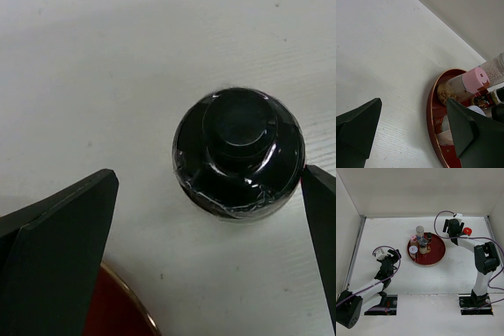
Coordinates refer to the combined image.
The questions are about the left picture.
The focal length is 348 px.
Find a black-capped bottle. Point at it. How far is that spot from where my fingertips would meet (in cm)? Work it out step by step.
Where the fingertips would meet: pixel (208, 175), depth ≈ 14.9 cm
Black-capped bottle: pixel (238, 152), depth ≈ 11.7 cm
Forward = object depth − fingertip depth = 11.7 − 14.9 = -3.2 cm
Right of the fingertips ≈ 1.1 cm
Down from the fingertips ≈ -1.2 cm
Total distance = √(forward² + right² + down²) = √((-3.2)² + 1.1² + (-1.2)²) = 3.6 cm
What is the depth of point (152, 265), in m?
0.241
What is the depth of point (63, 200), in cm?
10.4
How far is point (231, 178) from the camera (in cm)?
13.5
